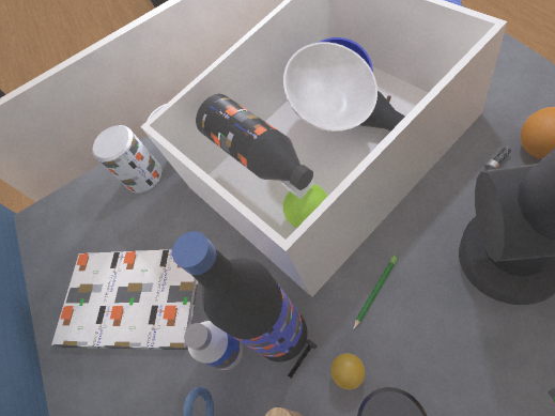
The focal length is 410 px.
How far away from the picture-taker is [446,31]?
58.5 centimetres

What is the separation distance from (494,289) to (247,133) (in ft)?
1.193

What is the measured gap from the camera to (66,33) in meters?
2.424

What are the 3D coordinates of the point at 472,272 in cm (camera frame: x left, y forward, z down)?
(-24.4, 51.9, 8.1)

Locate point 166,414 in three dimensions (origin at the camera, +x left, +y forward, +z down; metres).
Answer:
(0.151, 0.554, 0.280)

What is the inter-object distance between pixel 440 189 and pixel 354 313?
227mm

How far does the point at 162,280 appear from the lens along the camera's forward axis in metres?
0.639

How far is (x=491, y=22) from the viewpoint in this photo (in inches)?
20.66

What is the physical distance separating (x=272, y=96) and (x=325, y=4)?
0.175 metres

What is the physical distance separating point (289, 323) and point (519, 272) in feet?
0.918

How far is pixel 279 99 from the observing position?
75.6 cm

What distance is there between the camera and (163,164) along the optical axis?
775 mm

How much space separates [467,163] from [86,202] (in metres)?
0.669

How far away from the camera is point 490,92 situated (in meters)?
0.678

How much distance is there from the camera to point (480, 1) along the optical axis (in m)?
1.751

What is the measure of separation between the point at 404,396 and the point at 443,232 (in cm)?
26.6

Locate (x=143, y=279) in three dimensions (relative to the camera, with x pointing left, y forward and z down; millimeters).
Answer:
(212, 648, 114)

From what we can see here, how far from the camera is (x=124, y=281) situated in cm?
65.5
